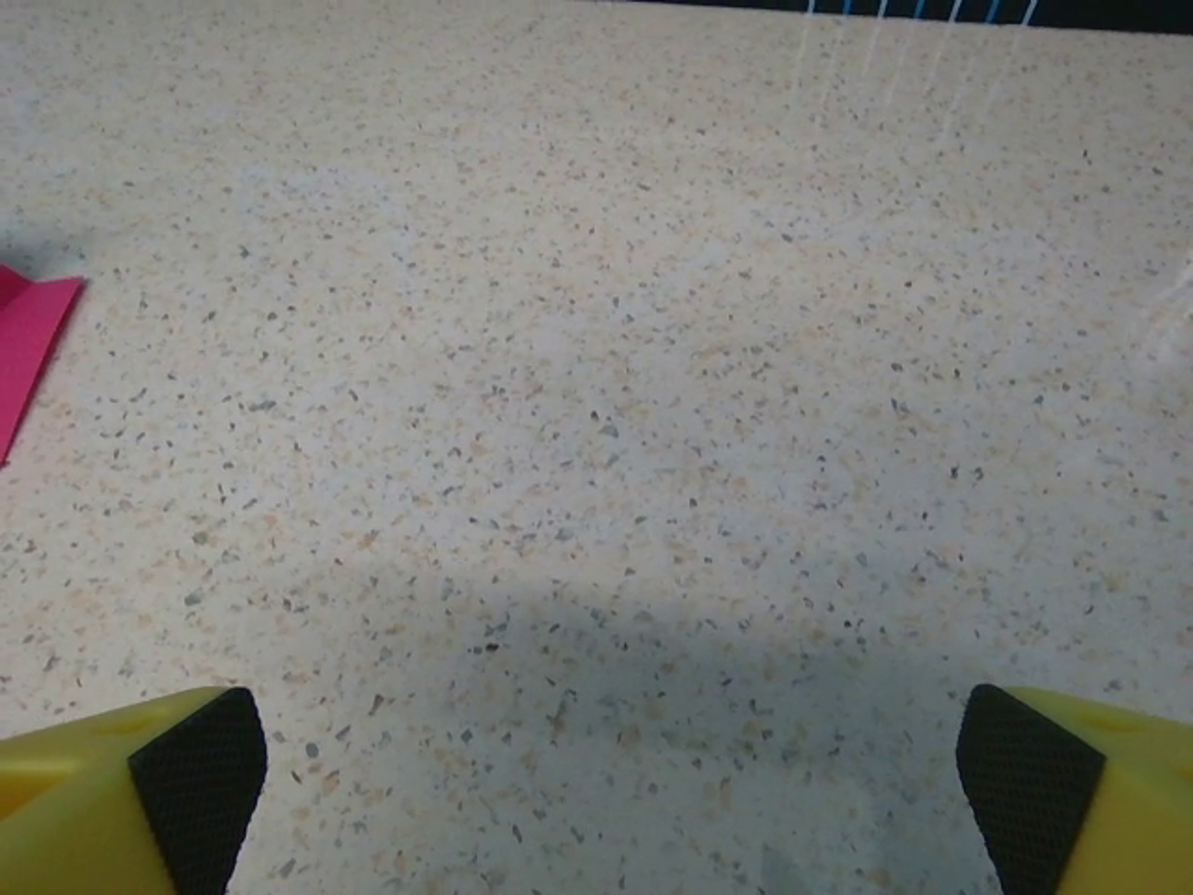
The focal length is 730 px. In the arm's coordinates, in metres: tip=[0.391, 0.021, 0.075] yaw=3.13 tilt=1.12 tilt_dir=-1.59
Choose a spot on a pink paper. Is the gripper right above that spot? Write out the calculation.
Pink paper: pixel (34, 308)
Going straight down, the gripper lands at: (605, 832)
Error right in the picture ~ -0.185 m
Error up in the picture ~ 0.153 m
Picture right, in the arm's axes = (cos(yaw), sin(yaw)) = (cos(3.13), sin(3.13)) = (-1.000, 0.012)
Picture up, in the arm's axes = (-sin(yaw), cos(yaw)) = (-0.012, -1.000)
Move = error right * picture right + error up * picture up = -0.185 * (-1.000, 0.012) + 0.153 * (-0.012, -1.000) = (0.183, -0.155) m
Goal = tip + move = (0.391, 0.021) + (0.183, -0.155) = (0.574, -0.134) m
Length of the move = sqrt(0.183**2 + (-0.155)**2) = 0.240 m
Lined up (within 0.02 m)? 0.240 >= 0.02, so no
